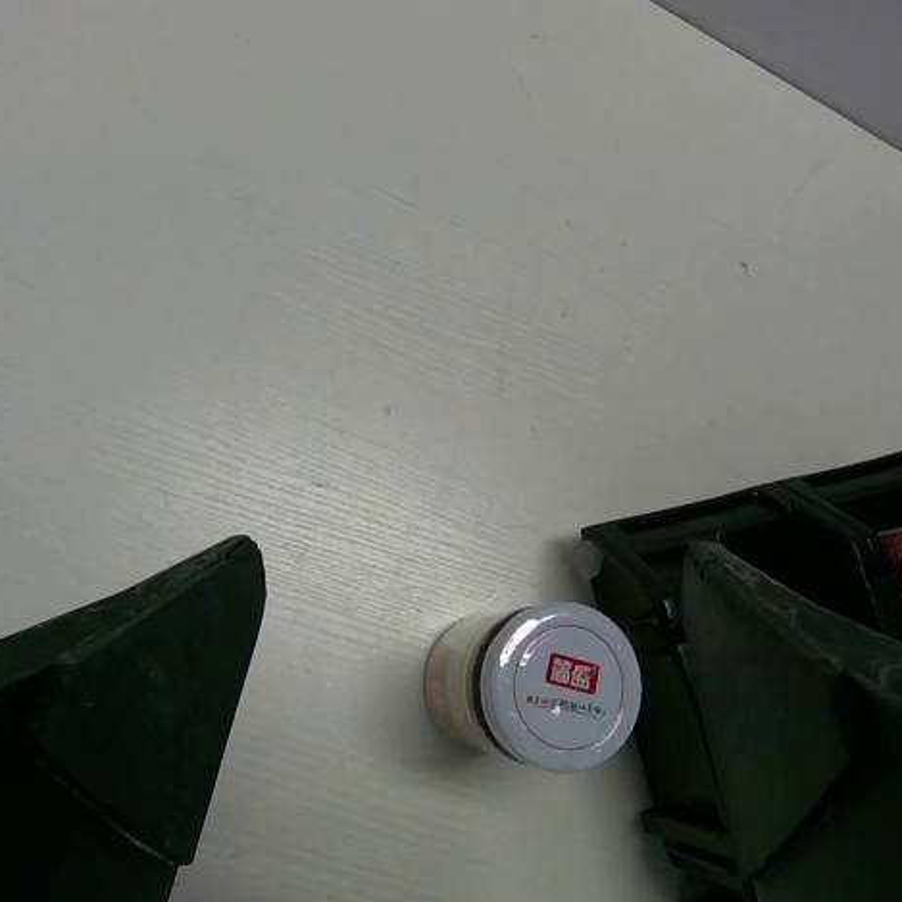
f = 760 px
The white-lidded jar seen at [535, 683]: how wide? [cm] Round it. 5 cm
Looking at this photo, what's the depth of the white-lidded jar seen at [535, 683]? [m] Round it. 0.27 m
